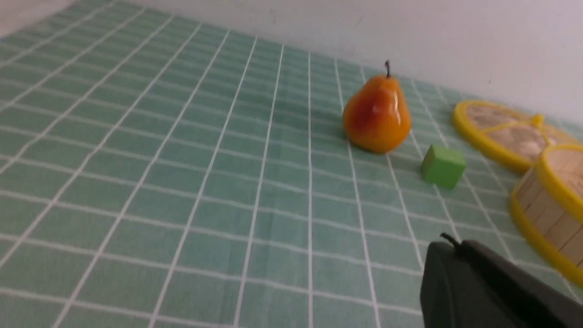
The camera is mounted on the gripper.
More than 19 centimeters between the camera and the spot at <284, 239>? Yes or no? Yes
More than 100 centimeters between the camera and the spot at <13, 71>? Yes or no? No
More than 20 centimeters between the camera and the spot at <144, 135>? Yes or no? Yes
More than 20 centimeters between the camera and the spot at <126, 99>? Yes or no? Yes
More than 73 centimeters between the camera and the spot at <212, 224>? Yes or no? No
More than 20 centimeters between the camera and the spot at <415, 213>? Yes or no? Yes
